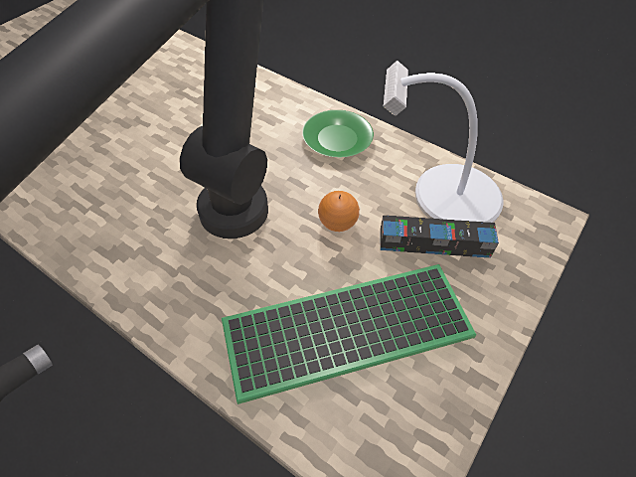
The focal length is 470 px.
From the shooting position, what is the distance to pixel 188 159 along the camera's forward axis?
2.337ft

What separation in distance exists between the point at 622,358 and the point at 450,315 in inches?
47.81

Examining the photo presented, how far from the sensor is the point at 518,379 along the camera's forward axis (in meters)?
1.510

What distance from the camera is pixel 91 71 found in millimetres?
387

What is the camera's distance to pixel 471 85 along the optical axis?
2435 mm

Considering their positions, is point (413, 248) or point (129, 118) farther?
point (129, 118)

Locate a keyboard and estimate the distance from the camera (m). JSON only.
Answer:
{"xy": [342, 332], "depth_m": 0.684}

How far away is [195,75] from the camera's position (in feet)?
3.547

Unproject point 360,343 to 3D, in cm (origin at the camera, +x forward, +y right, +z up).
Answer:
(67.4, 6.1, -15.1)

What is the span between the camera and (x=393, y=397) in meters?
0.645

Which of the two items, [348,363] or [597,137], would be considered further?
[597,137]

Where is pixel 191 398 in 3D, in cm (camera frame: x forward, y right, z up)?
(145.8, -39.6, -50.1)

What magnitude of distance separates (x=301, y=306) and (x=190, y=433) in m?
0.912

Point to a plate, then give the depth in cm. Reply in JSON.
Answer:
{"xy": [338, 133], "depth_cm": 96.1}

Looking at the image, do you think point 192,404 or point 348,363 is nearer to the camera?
point 348,363

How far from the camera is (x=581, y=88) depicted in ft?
7.981

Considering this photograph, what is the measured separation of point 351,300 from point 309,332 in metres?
0.083

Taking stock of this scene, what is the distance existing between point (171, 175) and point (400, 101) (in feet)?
1.524

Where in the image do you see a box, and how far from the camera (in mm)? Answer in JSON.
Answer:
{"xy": [438, 237], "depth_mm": 756}

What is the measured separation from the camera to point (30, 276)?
1.713m
